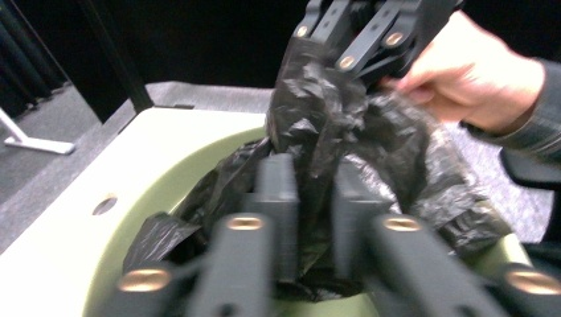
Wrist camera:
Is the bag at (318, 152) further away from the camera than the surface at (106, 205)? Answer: Nope
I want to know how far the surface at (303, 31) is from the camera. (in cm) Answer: The camera is 16.1 centimeters from the surface at (303, 31).
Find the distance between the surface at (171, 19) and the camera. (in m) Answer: About 1.357 meters.
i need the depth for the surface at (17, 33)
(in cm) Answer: The camera is 186.1 centimeters from the surface at (17, 33).
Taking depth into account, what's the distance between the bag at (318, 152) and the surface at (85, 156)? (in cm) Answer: I get 184.8 centimeters.
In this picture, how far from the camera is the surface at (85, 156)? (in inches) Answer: Looks like 62.4 inches.
